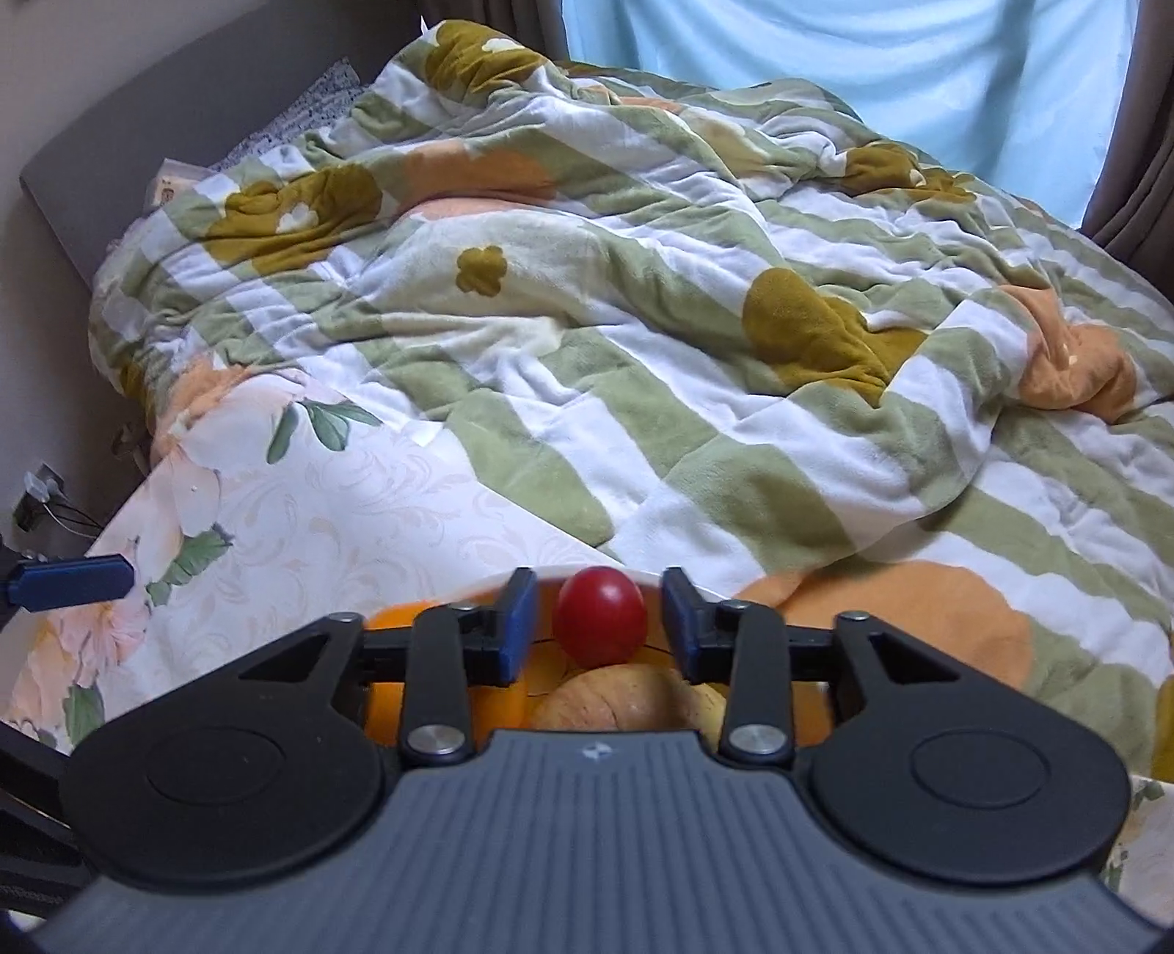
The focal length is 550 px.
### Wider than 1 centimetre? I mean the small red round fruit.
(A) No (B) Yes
(B)

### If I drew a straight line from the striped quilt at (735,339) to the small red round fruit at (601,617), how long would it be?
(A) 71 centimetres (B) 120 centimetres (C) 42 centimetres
(C)

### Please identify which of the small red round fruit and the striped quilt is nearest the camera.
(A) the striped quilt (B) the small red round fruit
(B)

